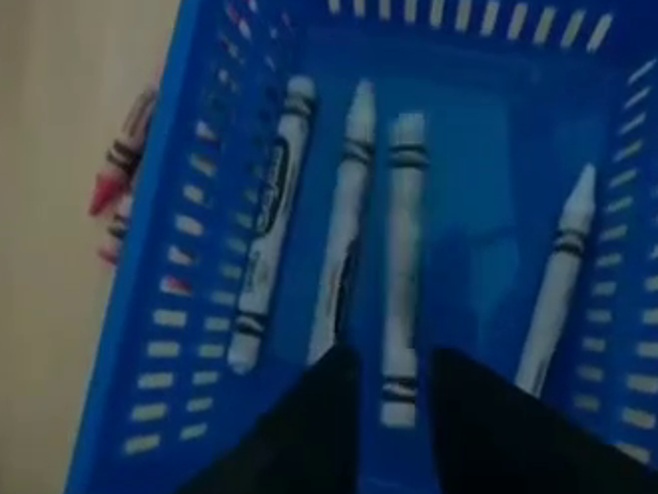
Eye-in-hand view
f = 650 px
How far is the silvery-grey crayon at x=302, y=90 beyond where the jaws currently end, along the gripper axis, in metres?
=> 0.089 m
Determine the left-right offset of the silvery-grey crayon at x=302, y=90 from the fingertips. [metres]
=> 0.021 m left
